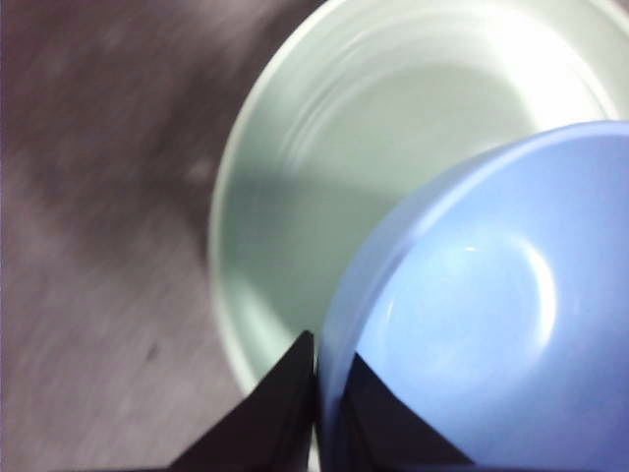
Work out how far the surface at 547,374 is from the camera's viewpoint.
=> 0.166 meters
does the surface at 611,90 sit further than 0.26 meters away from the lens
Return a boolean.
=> false
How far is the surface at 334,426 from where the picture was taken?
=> 0.089 meters
